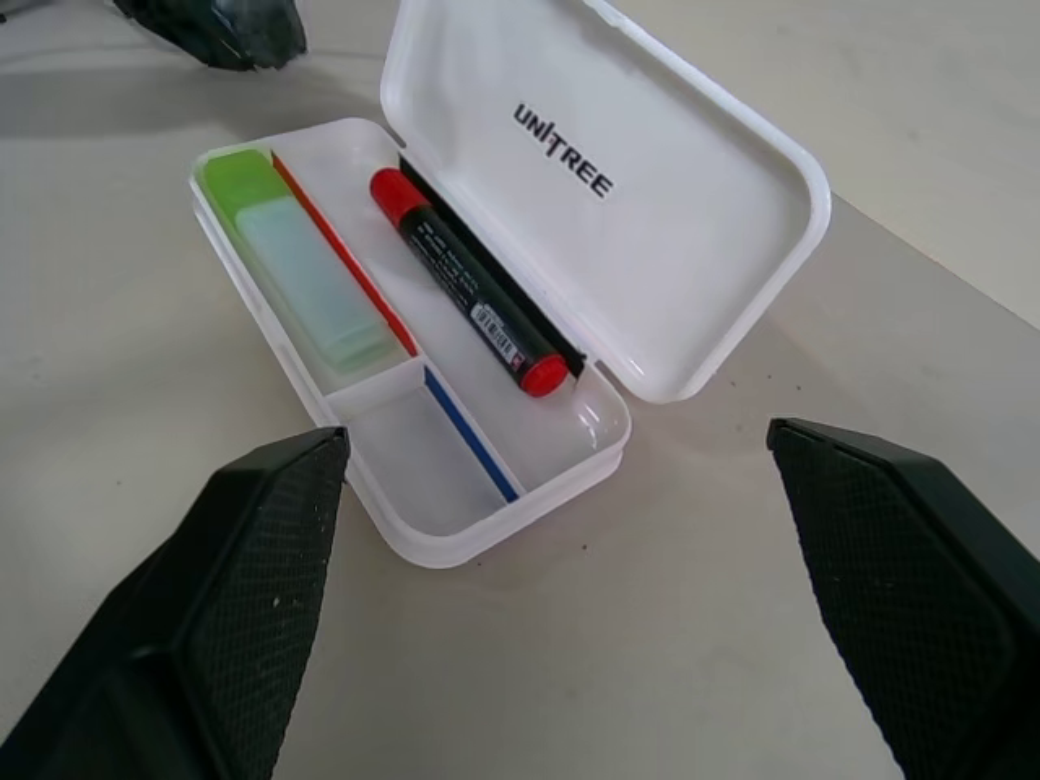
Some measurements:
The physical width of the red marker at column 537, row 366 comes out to 1.6 cm.
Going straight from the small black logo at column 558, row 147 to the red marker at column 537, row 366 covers 8.4 cm.
